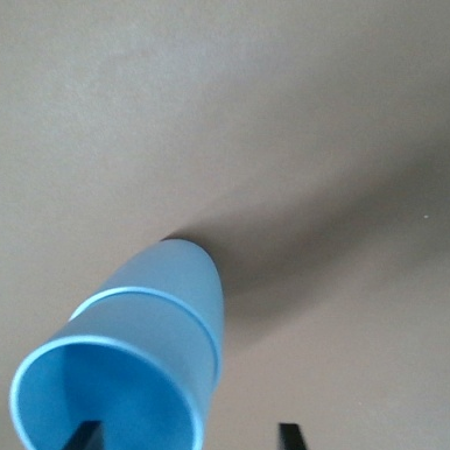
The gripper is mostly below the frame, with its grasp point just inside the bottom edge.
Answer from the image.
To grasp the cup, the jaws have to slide left.
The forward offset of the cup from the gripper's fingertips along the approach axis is 0.058 metres.
